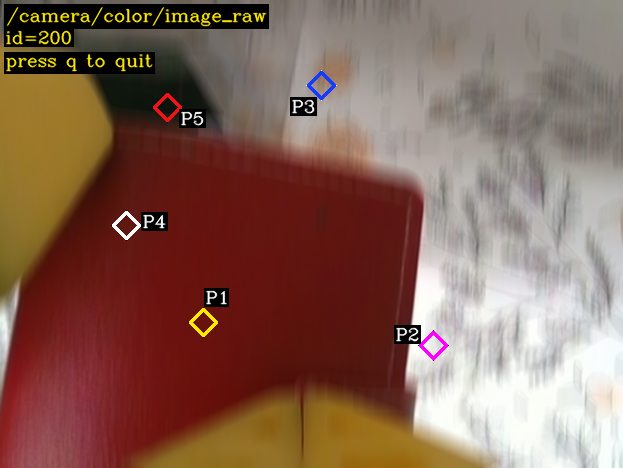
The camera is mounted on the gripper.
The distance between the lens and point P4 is 3.7 in.
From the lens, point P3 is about 10.1 in away.
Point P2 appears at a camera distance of 9.3 in.
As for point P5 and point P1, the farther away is point P5.
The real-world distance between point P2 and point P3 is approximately 4.8 in.
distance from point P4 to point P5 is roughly 6.0 in
